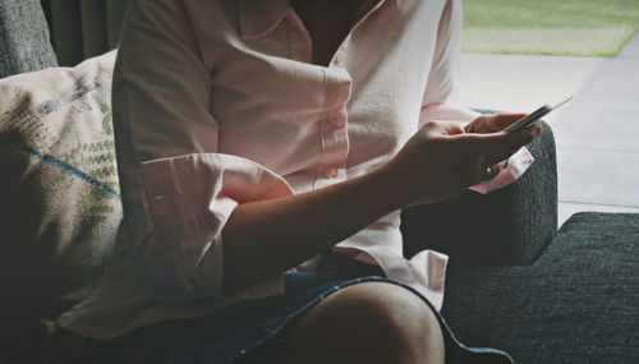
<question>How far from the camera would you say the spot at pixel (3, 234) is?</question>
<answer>1.74 meters</answer>
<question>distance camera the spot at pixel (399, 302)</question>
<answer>1.38 meters</answer>
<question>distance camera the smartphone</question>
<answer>1.41 meters</answer>
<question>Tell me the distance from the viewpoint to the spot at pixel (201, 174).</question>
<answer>1.47 meters</answer>
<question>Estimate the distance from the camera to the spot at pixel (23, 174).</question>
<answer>1.75 meters</answer>
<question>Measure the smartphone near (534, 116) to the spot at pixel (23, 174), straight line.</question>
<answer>0.74 meters</answer>
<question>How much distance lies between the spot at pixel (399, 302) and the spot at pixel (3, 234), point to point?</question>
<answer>0.64 meters</answer>
